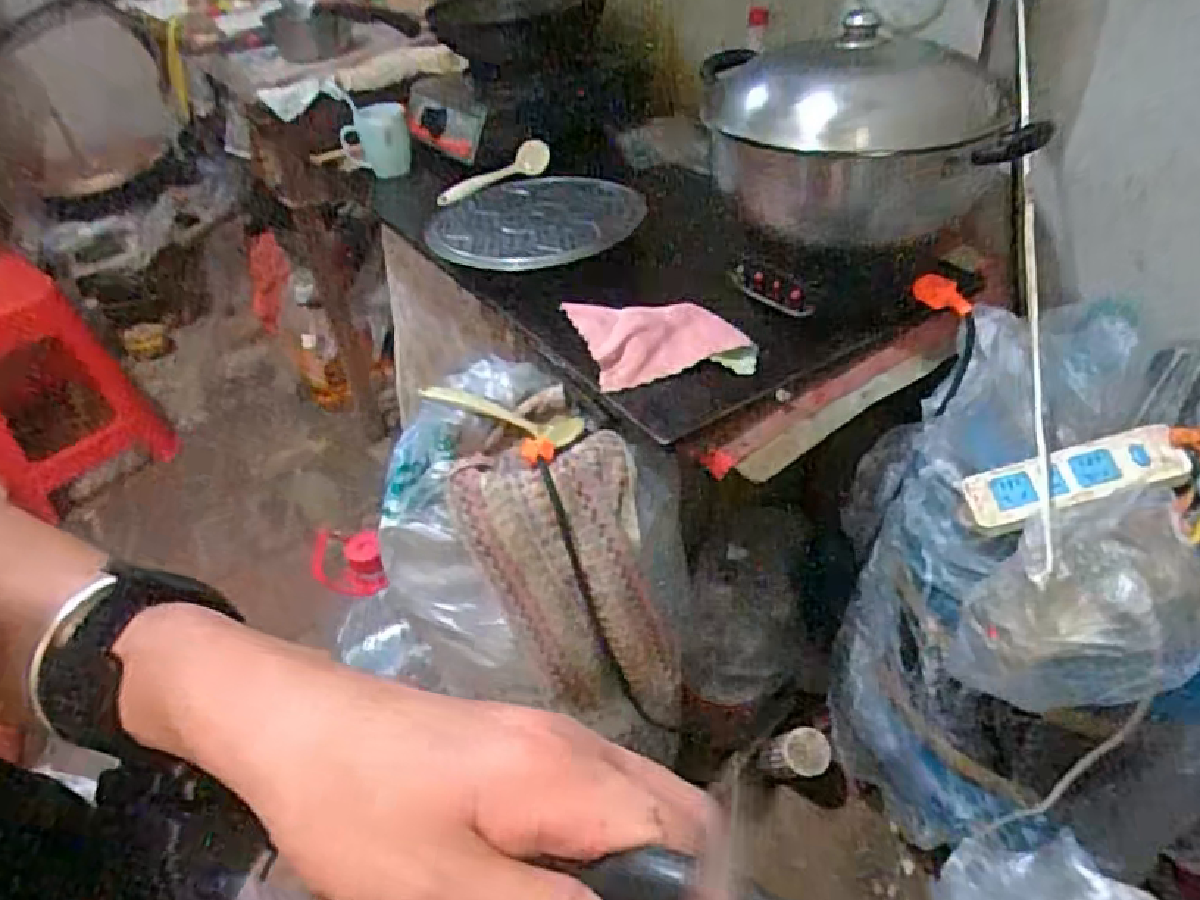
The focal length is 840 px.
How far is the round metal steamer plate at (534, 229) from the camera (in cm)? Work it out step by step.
Edges: (423, 234), (647, 214)
True size: about 31.4 cm
Size in pixels = sqrt((647 - 423)^2 + (234 - 214)^2) = 225 px
Distance = focal length * true size / size in pixels = 840 * 31.4 / 225 = 117.2 cm
